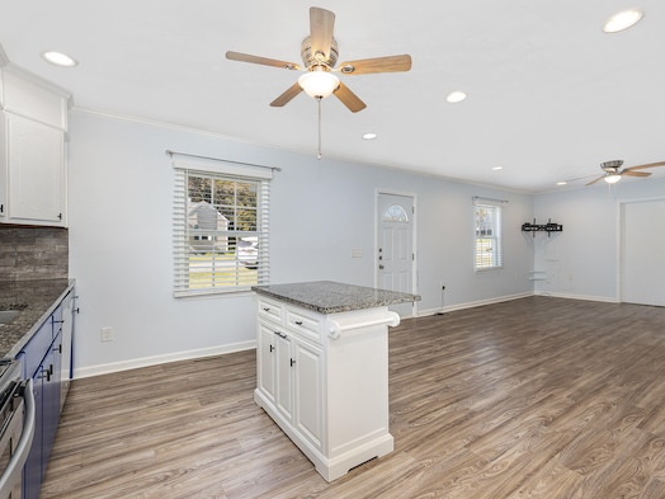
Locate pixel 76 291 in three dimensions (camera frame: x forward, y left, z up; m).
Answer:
(2.98, 2.30, -0.38)

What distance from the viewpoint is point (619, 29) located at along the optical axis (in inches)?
75.5

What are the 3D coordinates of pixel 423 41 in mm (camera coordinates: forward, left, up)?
(2046, -555, 1271)

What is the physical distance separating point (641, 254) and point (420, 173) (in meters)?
4.70

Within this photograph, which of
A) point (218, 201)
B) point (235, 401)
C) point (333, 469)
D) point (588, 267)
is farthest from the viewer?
point (588, 267)

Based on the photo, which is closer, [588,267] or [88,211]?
[88,211]

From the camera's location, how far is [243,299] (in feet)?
12.6

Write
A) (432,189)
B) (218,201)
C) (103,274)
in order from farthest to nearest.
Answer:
1. (432,189)
2. (218,201)
3. (103,274)

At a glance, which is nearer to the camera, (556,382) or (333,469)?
(333,469)

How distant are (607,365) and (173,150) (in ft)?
16.0

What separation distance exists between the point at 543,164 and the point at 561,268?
3.43m

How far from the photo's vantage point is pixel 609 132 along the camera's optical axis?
365cm

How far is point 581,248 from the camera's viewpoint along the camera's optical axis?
7.06 m

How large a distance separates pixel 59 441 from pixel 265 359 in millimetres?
1319

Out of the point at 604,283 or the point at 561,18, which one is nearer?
the point at 561,18

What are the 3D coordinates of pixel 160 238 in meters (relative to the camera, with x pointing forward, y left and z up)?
(3.36, 1.74, 0.11)

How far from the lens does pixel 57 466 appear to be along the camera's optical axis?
1.81m

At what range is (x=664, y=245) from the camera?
6.12 metres

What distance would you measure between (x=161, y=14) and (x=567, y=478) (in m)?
3.29

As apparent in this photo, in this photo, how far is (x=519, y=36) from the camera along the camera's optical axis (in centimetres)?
199

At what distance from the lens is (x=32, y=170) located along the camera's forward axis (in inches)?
95.8

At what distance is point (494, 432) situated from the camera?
2.17m

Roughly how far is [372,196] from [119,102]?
10.7 feet
